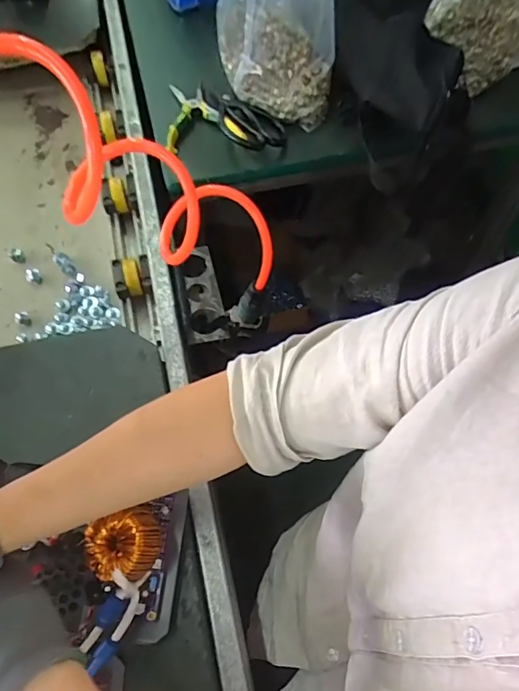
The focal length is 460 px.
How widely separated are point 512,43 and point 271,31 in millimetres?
376

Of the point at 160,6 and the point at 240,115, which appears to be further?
the point at 160,6

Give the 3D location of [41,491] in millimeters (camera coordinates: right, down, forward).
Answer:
(-147, 102, 298)

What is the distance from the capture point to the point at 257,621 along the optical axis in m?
0.520

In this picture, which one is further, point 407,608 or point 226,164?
point 226,164

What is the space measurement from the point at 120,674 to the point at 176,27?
2.883ft

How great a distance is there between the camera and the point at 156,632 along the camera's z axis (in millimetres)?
365

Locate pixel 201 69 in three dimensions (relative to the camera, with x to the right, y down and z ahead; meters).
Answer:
(-0.083, -0.384, 0.767)

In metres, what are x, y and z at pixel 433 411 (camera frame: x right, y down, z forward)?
(0.100, 0.042, 0.260)

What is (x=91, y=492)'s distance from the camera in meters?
0.312

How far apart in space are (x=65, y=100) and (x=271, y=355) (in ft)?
2.311

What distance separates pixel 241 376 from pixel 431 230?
86.4cm

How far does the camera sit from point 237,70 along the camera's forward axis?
687mm

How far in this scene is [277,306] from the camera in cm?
111.0

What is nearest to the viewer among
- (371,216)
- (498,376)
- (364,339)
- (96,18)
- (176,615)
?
(498,376)

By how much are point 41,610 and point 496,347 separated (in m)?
0.316

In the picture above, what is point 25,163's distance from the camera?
787mm

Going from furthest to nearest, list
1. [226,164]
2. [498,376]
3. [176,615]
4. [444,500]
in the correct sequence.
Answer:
1. [226,164]
2. [176,615]
3. [444,500]
4. [498,376]

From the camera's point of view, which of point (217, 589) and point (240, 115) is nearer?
point (217, 589)

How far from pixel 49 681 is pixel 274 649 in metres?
0.300

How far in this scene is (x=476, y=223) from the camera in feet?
3.471

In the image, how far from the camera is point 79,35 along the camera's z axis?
33.25 inches

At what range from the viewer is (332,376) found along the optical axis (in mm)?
312
